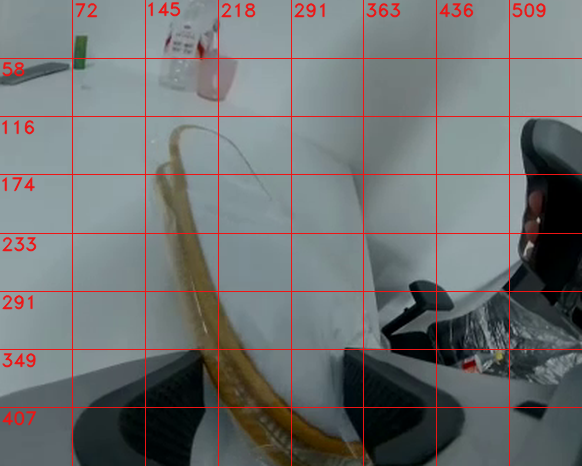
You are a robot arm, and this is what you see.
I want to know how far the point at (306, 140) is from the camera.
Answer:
48.2cm
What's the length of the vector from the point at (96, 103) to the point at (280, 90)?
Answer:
35.8cm
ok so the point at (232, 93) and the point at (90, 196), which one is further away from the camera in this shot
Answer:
The point at (232, 93)
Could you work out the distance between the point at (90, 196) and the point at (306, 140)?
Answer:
43.7cm
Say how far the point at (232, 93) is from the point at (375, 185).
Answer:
41.0cm
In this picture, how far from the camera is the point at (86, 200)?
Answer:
13.7cm
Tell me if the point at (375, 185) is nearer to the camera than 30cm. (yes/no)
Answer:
No
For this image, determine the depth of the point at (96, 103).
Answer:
23.6cm
